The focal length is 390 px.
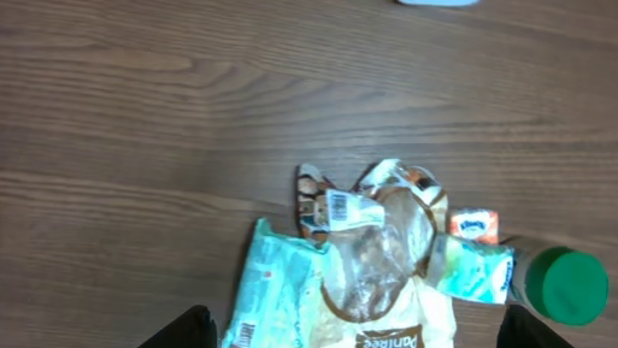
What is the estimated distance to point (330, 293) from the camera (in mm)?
367

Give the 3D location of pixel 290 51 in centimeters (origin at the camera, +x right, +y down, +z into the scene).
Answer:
(-1.7, -11.7, 38.3)

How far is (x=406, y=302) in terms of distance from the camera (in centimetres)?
35.6

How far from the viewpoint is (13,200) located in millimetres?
357

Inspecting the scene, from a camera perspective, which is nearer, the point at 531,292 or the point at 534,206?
the point at 531,292

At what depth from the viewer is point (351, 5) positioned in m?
0.39

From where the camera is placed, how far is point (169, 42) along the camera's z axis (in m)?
0.37

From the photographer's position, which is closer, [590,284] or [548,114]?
[590,284]

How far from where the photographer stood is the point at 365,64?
1.277 ft

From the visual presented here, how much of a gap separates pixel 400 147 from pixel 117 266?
0.948 feet

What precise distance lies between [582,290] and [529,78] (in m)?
0.22

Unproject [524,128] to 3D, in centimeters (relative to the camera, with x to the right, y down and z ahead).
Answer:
(23.0, -4.9, 40.3)

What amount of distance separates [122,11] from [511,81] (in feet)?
1.27

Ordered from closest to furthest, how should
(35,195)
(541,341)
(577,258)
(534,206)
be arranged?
1. (541,341)
2. (577,258)
3. (35,195)
4. (534,206)

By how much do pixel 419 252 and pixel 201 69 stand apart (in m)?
0.27

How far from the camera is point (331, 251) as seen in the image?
36.1cm

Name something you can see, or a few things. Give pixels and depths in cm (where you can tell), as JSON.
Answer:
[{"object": "small pack", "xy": [472, 224], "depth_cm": 36.8}, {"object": "white sticker", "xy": [346, 206], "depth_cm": 34.1}, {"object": "teal packet", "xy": [274, 301], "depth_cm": 35.0}, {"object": "brown-and-cream packet", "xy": [378, 341], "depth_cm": 34.9}, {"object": "clear bag", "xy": [366, 263]}]

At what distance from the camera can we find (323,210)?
0.35 m
